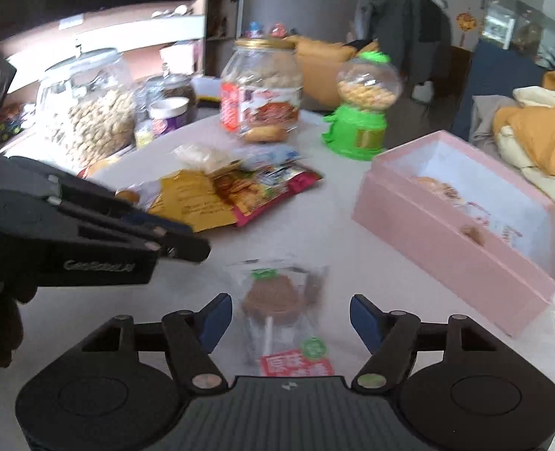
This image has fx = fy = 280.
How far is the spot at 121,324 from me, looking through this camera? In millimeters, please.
75
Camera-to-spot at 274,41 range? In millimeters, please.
310
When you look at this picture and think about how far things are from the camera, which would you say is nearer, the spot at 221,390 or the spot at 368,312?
spot at 221,390
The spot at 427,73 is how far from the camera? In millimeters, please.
1050
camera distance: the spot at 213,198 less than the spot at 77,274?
nope
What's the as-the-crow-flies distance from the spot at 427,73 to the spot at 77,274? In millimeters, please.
1453
